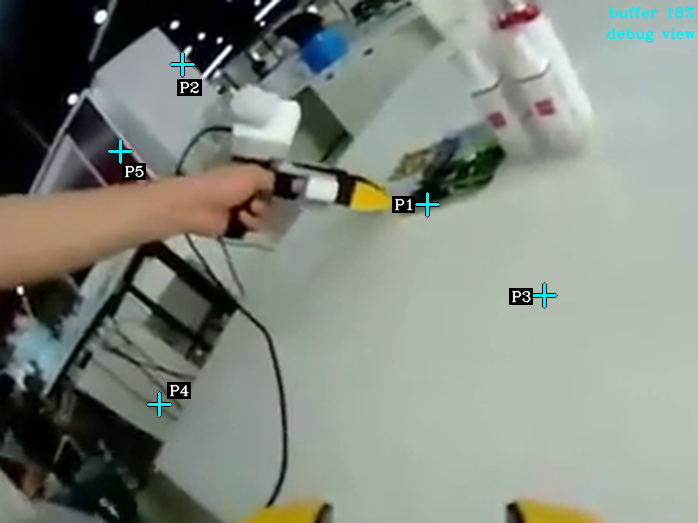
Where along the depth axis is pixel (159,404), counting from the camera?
1741 millimetres
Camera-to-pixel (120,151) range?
633 millimetres
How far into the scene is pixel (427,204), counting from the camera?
435 millimetres
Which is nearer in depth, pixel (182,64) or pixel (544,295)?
pixel (544,295)
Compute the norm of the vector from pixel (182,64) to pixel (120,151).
4498 millimetres
